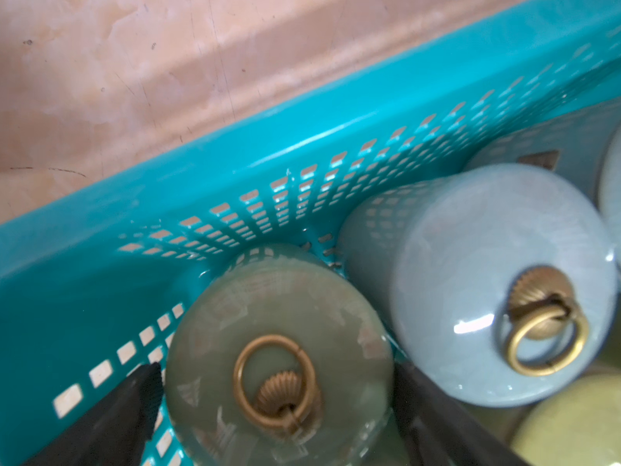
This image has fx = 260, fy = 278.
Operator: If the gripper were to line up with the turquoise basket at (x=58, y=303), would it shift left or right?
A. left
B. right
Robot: A. left
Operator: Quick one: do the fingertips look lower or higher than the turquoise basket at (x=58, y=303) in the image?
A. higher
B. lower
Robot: B. lower
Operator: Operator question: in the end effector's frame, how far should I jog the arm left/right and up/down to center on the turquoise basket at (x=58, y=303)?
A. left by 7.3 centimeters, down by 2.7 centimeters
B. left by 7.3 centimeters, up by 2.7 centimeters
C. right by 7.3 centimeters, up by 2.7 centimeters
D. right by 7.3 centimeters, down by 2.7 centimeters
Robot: B. left by 7.3 centimeters, up by 2.7 centimeters
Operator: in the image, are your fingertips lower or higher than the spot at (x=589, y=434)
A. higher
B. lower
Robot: A. higher
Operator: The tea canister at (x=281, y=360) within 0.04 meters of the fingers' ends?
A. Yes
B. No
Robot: A. Yes
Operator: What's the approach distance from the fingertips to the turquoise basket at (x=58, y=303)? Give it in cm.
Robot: 0.7 centimeters
